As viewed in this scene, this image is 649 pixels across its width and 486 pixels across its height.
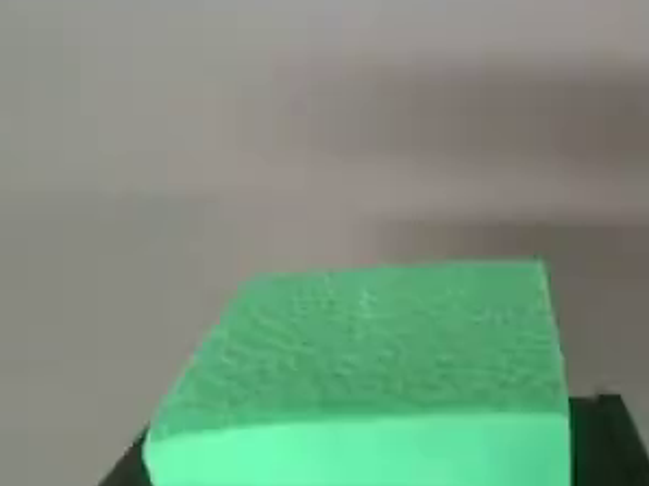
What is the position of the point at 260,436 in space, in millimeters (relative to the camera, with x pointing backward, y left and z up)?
(-113, 8, -25)

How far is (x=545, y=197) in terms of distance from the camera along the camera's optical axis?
0.27 meters

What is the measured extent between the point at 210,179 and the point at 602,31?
0.14m

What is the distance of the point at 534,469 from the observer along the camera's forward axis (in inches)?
4.26

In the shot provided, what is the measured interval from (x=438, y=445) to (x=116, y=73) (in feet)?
0.69

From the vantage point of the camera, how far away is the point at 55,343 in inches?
12.68

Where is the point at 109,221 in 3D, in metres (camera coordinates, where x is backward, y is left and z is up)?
(-0.302, 0.072, 0.008)

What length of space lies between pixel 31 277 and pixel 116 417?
5.9 cm

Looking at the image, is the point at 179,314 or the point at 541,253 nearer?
the point at 541,253

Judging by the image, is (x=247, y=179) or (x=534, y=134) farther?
(x=247, y=179)

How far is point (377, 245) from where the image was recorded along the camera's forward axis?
0.932 feet

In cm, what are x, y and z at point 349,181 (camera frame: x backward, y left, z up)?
(-27.9, -0.9, 2.0)

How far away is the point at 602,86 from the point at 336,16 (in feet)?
0.28

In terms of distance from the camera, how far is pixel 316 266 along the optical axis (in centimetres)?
29.1

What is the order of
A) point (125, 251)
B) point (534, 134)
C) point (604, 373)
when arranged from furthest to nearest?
point (125, 251) > point (604, 373) > point (534, 134)

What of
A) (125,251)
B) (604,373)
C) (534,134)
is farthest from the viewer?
(125,251)

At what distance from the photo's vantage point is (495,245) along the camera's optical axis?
0.904 feet

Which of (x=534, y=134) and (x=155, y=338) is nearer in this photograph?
(x=534, y=134)

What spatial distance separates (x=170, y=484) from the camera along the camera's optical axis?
116mm

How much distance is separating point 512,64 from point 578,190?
46mm

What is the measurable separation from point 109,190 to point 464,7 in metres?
0.14

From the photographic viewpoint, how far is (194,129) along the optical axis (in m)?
0.28

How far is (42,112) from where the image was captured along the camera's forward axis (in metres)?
0.29
